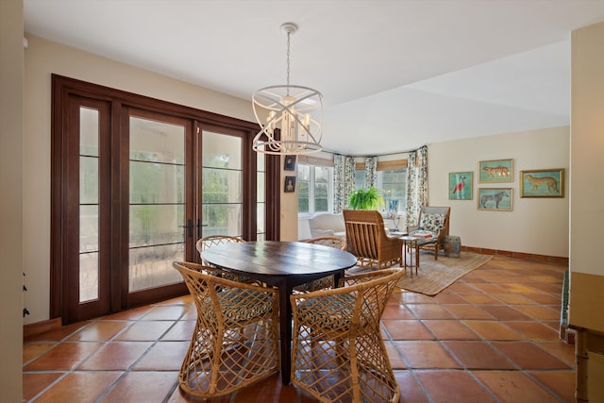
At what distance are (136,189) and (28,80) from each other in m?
1.21

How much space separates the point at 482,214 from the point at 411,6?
527 cm

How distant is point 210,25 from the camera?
2172 mm

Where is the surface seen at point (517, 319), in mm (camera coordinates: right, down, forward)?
(2107, 1153, 2695)

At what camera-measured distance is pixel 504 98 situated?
172 inches

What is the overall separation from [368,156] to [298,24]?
6258 millimetres

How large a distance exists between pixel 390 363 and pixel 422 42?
2546mm

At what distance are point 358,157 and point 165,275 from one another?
20.7 feet

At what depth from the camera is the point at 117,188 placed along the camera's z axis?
9.23 feet

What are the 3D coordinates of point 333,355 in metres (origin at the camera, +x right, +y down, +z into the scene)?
(0.23, 1.13, 2.03)

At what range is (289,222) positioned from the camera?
171 inches

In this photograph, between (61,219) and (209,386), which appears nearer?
(209,386)

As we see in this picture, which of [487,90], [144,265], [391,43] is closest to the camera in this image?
[391,43]

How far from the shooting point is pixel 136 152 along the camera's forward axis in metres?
2.99

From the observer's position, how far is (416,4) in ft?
6.24

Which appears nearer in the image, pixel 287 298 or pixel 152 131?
pixel 287 298

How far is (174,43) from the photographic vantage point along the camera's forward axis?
8.00 feet

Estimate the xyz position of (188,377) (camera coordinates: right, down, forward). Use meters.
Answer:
(-0.72, 1.12, 1.76)

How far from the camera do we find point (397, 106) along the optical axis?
5.16 metres

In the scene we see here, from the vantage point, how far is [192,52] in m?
2.58

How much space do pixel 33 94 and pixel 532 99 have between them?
6.14m

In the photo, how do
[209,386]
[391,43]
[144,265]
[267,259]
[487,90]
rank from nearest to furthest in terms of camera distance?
[209,386] → [267,259] → [391,43] → [144,265] → [487,90]

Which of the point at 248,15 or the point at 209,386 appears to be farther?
the point at 248,15
